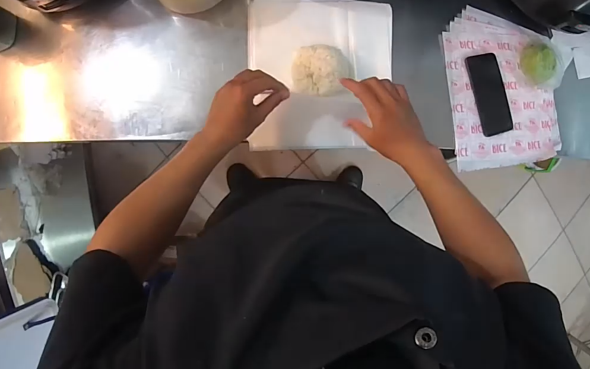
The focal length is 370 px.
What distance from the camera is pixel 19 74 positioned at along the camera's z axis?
60.4 cm

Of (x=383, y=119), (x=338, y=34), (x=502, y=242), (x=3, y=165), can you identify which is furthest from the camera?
(x=3, y=165)

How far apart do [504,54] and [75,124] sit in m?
0.882

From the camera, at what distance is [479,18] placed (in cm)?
62.5

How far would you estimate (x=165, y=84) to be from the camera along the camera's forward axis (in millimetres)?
622

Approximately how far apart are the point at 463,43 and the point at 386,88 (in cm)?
25.6

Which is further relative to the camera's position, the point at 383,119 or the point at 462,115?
the point at 462,115

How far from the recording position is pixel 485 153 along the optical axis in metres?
0.661

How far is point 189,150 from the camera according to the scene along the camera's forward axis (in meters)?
0.458

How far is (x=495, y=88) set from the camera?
2.106ft

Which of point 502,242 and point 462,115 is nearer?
point 502,242

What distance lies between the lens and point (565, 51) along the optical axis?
2.111 ft

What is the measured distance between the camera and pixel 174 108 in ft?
2.069

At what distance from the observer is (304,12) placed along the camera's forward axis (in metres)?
0.612

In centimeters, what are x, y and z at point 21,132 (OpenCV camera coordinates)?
(-59.1, -10.8, 61.9)

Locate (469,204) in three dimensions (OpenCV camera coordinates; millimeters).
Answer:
(239, 29, 460)

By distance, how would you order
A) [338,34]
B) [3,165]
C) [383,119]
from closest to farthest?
[383,119] < [338,34] < [3,165]

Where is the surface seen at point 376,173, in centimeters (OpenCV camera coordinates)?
(35.3, -4.6, 155.2)

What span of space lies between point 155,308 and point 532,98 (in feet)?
2.567

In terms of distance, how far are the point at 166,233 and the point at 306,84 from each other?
34.4cm

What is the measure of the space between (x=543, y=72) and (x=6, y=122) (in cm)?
114.5

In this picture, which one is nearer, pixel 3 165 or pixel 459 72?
pixel 459 72

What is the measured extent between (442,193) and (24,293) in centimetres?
182.2
